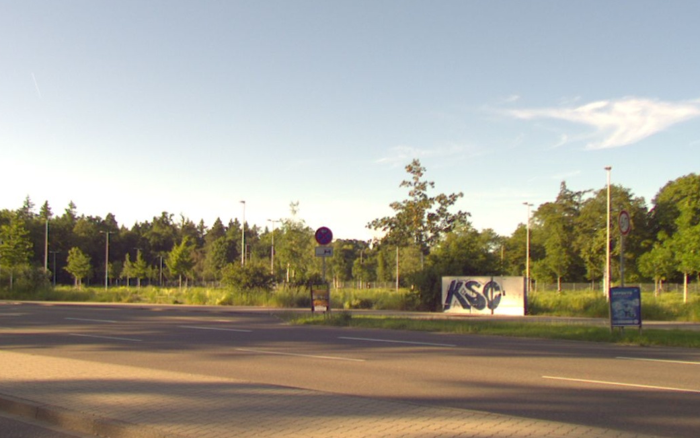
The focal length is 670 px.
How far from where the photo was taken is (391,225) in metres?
29.7

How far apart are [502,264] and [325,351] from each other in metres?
16.9

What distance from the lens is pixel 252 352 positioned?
42.0ft

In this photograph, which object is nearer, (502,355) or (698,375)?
(698,375)

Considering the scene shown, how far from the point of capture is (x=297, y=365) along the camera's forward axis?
419 inches

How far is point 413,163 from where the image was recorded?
29.5 meters

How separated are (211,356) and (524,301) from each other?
1580 centimetres

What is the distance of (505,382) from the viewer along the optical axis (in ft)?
30.3

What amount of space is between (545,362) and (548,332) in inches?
258

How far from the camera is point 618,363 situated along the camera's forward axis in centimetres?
1167

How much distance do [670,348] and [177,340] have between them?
10761 mm

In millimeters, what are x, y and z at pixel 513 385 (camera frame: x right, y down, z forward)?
(2119, 2120, 9026)

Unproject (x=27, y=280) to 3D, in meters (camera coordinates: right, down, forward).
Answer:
(-22.42, 4.14, 44.28)

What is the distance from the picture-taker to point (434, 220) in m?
28.5

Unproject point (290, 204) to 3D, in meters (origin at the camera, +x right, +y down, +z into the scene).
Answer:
(-4.98, -1.16, 55.86)

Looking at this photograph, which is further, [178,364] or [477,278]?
[477,278]

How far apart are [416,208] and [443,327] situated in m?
10.5

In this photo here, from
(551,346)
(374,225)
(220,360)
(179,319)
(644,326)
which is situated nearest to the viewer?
(220,360)

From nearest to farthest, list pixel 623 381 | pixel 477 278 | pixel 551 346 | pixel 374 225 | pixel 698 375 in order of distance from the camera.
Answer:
pixel 623 381
pixel 698 375
pixel 551 346
pixel 477 278
pixel 374 225

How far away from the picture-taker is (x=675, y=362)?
11.6 meters

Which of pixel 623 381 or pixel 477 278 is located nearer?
pixel 623 381

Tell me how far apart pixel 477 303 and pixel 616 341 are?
10210 millimetres

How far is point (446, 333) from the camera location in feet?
59.8
